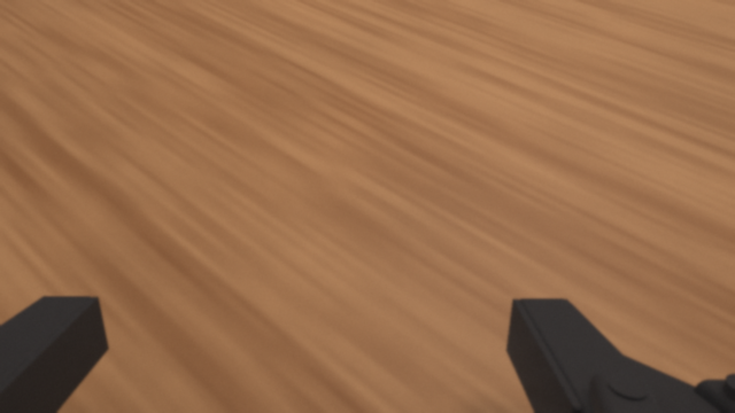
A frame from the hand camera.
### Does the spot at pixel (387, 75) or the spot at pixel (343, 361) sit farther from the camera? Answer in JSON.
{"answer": "spot at pixel (387, 75)"}

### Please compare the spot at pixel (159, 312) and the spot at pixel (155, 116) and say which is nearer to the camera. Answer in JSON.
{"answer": "spot at pixel (159, 312)"}

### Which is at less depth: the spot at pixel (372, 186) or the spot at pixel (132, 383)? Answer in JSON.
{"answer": "spot at pixel (132, 383)"}

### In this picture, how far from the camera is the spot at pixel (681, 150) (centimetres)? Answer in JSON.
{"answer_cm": 14.5}

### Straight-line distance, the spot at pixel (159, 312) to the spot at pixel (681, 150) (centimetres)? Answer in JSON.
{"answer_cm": 15.3}

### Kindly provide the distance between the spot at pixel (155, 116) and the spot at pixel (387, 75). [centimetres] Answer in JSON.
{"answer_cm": 8.1}

